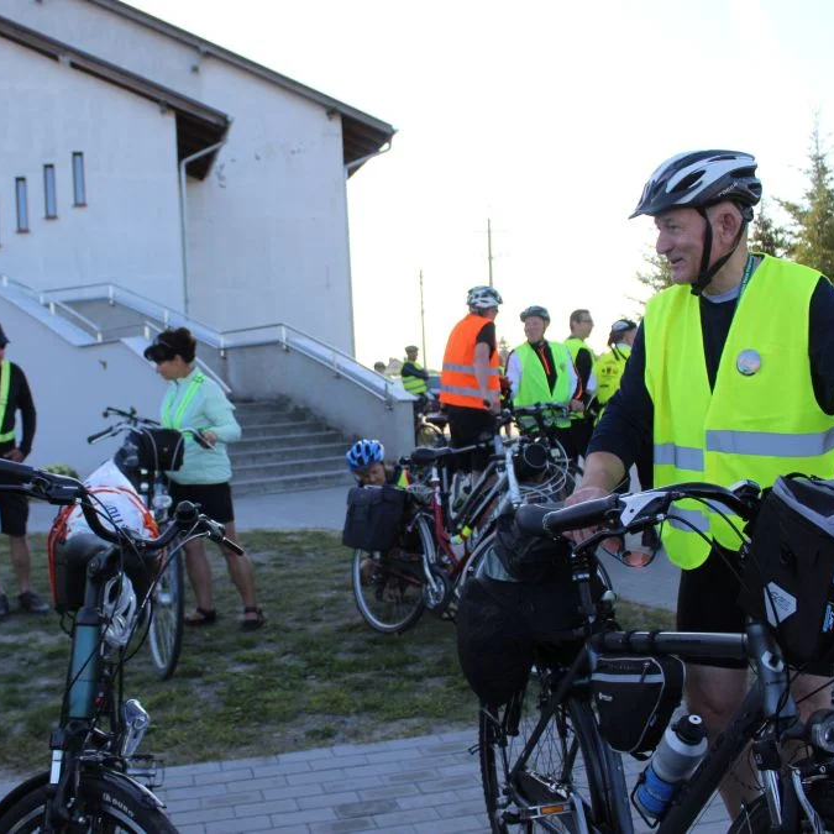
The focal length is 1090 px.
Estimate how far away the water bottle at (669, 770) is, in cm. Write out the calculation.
Endpoints: (701, 719), (637, 812)
Real span ≈ 26.7 cm
Apparent span = √((701 − 637)² + (812 − 719)²) = 113 px
Depth = focal length × real span / apparent span = 1090 × 26.7 / 113 = 257.5 cm
